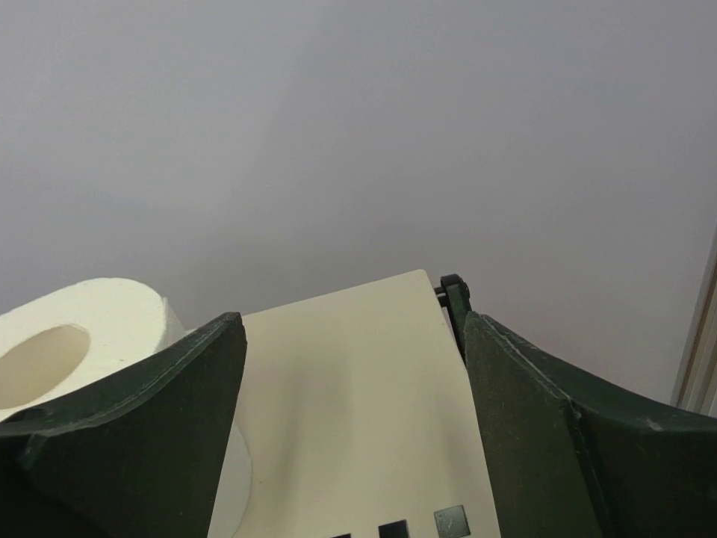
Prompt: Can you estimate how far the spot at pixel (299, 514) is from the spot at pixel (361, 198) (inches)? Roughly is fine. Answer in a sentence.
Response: As the crow flies, the spot at pixel (361, 198) to the spot at pixel (299, 514) is 12 inches.

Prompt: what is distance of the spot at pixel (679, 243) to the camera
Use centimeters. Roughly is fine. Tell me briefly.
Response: The spot at pixel (679, 243) sits 49 centimeters from the camera.

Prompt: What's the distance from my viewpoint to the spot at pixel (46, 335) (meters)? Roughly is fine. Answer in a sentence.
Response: From the lens, the spot at pixel (46, 335) is about 0.19 meters away.

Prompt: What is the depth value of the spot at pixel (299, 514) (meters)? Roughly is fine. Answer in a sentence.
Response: The spot at pixel (299, 514) is at a depth of 0.22 meters.

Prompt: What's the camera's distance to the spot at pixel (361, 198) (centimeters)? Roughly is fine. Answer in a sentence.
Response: The distance between the lens and the spot at pixel (361, 198) is 45 centimeters.

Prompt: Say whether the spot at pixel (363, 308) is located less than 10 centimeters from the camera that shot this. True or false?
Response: False.

